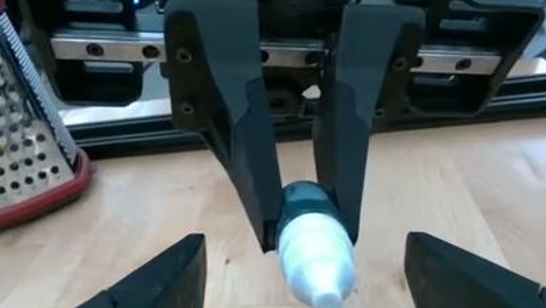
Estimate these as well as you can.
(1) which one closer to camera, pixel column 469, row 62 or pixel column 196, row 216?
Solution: It looks like pixel column 469, row 62 is nearer.
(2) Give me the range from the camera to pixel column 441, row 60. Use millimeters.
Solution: Somewhere near 172 millimeters.
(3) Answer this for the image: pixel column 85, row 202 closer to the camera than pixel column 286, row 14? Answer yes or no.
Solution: no
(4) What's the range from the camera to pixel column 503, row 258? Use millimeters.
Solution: 302 millimeters.
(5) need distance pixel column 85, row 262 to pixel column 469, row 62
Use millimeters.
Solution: About 326 millimeters, straight-line.
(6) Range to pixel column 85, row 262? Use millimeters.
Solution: Looks like 362 millimeters.
